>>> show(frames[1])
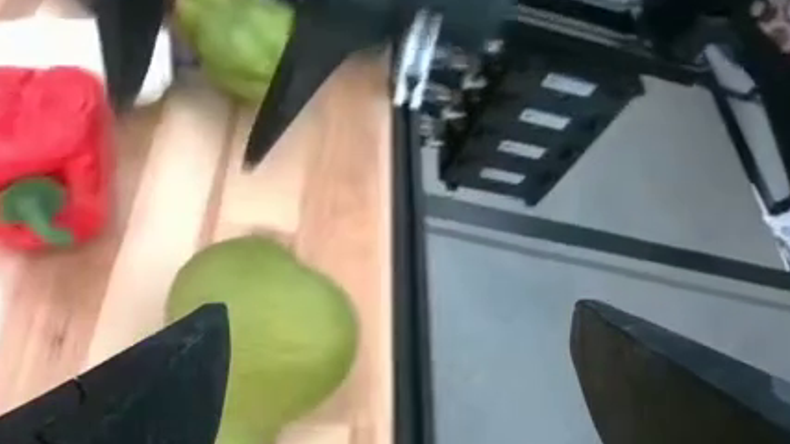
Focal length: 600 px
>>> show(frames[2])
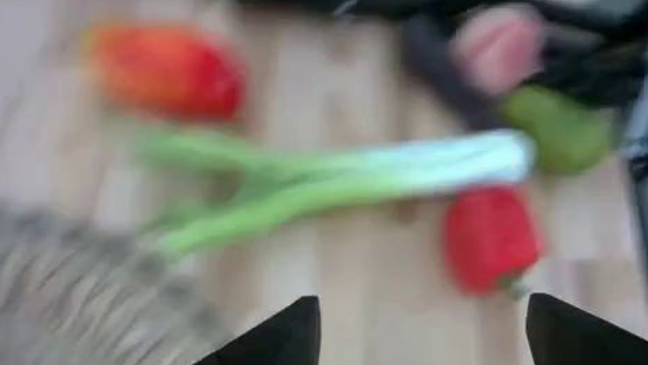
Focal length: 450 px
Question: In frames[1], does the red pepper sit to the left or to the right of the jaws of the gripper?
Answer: Left.

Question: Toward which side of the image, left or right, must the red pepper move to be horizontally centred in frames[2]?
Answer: Left.

